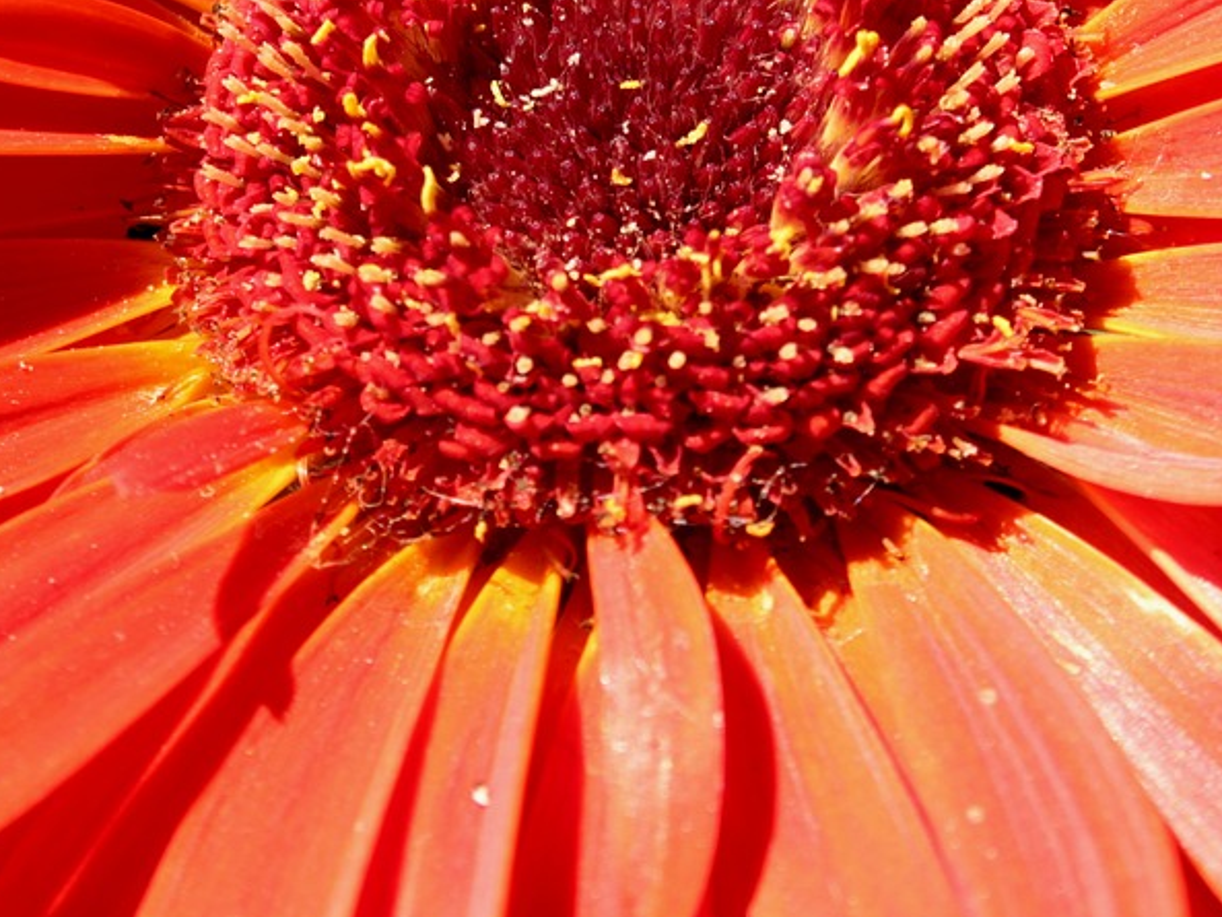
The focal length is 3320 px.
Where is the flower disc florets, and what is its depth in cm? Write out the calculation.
Position in the image: (637, 153)
Endpoints: (178, 170), (1089, 139)
Size in the image = sqrt((1089 - 178)**2 + (170 - 139)**2) = 912 px
Actual size ~ 3.0 cm
Depth = focal length * actual size / size in the image = 3320 * 3.0 / 912 = 10.9 cm
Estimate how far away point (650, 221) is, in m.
0.11
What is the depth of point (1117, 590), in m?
0.10
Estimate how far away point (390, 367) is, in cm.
10.4
